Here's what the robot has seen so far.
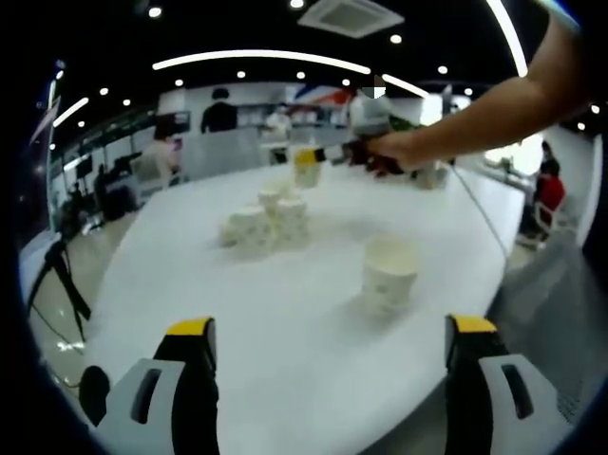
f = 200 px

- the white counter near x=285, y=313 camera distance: 23.5 cm
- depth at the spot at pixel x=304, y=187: 40.2 cm
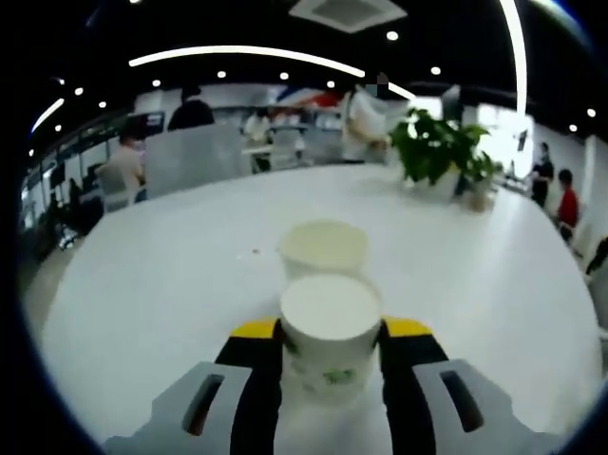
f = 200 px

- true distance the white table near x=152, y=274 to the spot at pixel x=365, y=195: 54.6 cm
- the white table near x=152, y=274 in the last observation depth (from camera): 21.6 cm
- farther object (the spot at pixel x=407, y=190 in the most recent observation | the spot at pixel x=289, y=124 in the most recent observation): The spot at pixel x=289, y=124 in the most recent observation
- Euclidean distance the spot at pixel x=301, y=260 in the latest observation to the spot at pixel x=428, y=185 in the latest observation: 58.9 cm
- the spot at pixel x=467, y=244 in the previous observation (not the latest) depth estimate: 37.6 cm
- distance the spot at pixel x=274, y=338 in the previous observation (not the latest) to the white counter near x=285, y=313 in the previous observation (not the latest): 4.0 cm
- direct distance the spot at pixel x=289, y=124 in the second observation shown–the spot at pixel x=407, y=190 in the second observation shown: 484.1 cm
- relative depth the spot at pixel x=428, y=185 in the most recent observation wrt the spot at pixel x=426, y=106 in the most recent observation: -358.7 cm
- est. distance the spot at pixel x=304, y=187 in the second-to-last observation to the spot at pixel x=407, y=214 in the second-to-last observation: 29.0 cm
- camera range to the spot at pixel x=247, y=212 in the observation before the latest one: 30.2 cm
